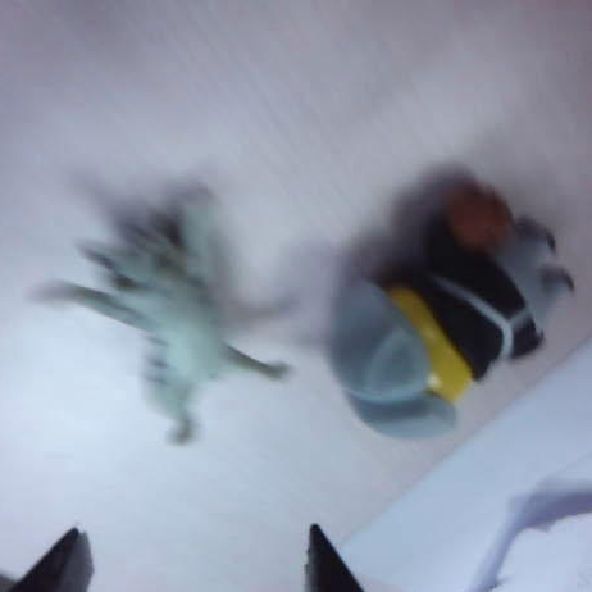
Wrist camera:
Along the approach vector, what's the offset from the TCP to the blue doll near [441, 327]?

Only counting the approach direction, the blue doll near [441, 327] is forward of the fingertip plane by 5 centimetres.

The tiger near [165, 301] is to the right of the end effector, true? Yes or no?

no

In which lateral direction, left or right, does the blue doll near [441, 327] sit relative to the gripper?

With respect to the fingers, the blue doll near [441, 327] is located on the right.

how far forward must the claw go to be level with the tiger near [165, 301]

Along the gripper's pointing direction, the tiger near [165, 301] lies ahead of the fingertips by 5 centimetres.

